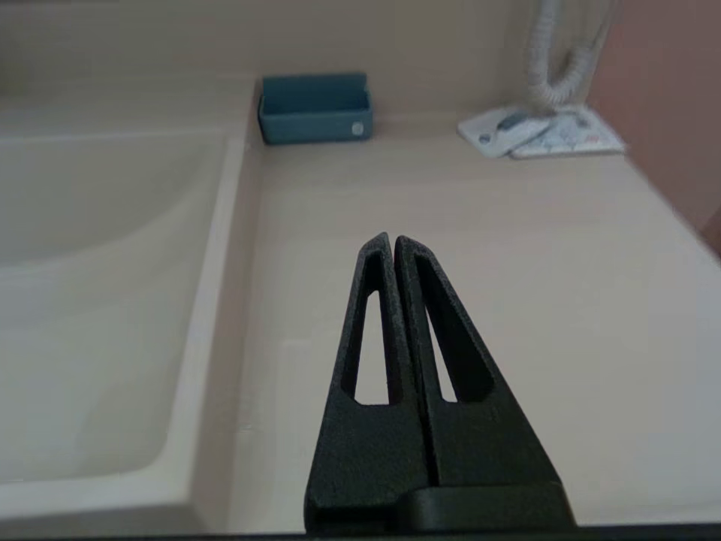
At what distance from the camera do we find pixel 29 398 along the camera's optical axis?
1.171 ft

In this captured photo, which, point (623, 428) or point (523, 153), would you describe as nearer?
point (623, 428)

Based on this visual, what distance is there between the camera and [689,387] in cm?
31.2

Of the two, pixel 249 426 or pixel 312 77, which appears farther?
pixel 312 77

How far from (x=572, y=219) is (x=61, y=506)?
414 millimetres

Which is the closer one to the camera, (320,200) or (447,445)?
(447,445)

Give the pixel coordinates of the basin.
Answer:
(28,300)

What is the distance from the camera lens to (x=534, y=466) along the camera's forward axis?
70mm

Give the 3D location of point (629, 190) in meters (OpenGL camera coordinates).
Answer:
(0.254, 0.075, -0.453)

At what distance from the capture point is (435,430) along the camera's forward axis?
75 millimetres

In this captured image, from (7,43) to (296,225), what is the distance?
34.8 centimetres

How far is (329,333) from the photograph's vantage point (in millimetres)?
349

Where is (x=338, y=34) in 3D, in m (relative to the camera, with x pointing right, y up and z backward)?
(-0.022, 0.238, -0.488)

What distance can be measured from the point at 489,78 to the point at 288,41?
21.8 cm

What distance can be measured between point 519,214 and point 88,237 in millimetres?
404

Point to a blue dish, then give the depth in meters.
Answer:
(315, 109), 0.527 meters

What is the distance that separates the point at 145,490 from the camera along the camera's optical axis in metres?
0.218

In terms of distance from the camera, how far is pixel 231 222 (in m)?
0.349

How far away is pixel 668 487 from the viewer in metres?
0.270
